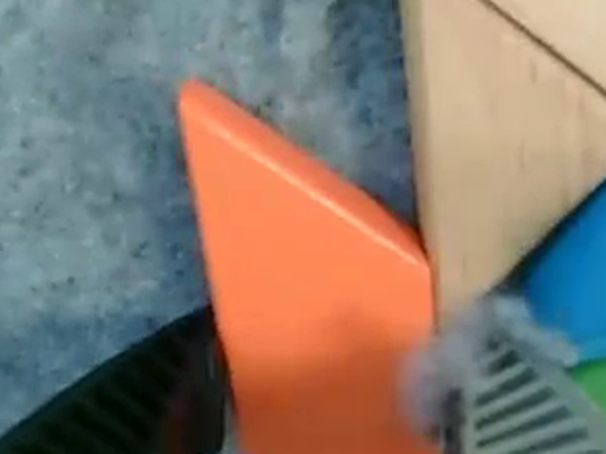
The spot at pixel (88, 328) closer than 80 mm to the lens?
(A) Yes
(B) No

B

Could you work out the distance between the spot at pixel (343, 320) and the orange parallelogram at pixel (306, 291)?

6 mm.

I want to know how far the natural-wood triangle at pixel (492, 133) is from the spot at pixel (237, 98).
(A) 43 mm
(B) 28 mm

B

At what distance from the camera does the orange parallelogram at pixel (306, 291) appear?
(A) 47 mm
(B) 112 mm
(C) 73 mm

B

